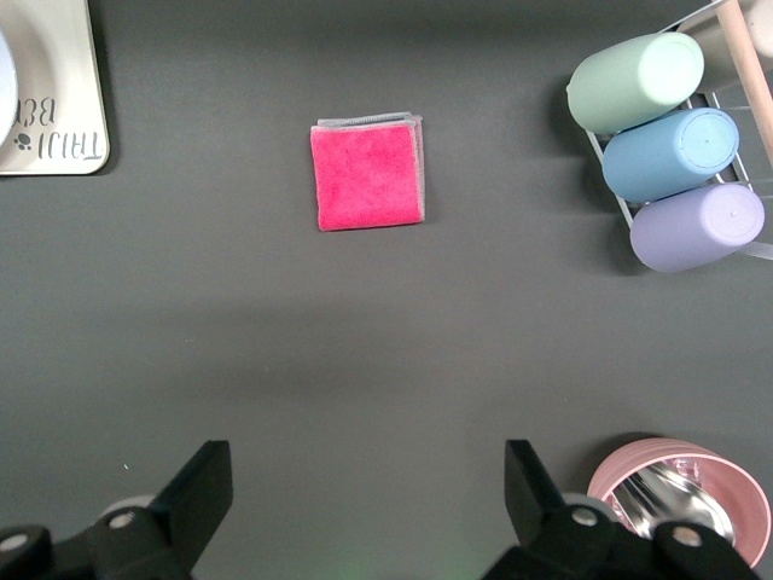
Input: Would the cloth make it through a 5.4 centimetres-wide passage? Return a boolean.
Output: False
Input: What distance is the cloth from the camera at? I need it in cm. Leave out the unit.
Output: 51.8
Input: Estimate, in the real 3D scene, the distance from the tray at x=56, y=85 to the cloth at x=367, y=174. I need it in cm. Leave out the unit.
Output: 37.5
